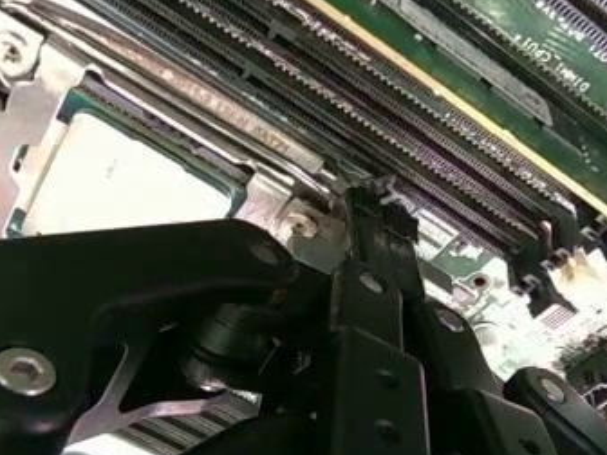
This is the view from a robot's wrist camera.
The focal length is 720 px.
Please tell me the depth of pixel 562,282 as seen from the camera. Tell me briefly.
About 5.7 inches from the camera.
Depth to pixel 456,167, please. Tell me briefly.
Estimated at 5.8 inches.
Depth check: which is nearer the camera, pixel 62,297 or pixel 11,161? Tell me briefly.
Pixel 62,297 is in front.
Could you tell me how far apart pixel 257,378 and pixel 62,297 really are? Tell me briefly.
It comes to 1.4 inches.
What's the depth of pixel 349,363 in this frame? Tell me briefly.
Approximately 3.6 inches.
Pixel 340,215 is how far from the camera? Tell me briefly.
6.0 inches.
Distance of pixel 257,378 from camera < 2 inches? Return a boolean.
False
